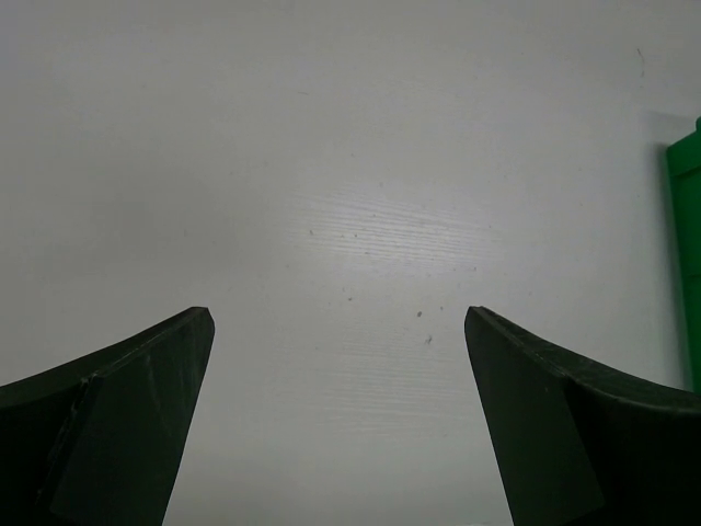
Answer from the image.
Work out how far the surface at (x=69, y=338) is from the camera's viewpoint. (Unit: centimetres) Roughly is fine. 35 cm
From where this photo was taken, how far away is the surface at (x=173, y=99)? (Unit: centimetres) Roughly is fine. 40 cm
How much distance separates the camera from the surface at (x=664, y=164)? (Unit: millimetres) 532 mm
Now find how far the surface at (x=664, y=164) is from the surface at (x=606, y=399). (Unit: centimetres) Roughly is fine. 60 cm
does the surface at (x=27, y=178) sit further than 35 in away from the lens No
